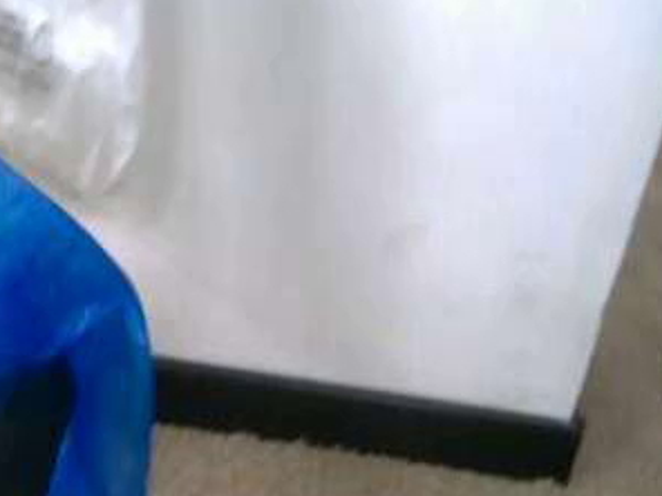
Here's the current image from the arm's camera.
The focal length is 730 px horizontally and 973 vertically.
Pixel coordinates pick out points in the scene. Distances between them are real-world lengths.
[INFO] straight-line distance pixel (428, 184) to pixel (473, 144): 3.8 centimetres
[INFO] pixel (473, 144) camera distance: 54.1 centimetres
[INFO] distance camera to pixel (636, 443): 72.2 centimetres
[INFO] pixel (130, 56) vs pixel (428, 184) nearer: pixel (130, 56)
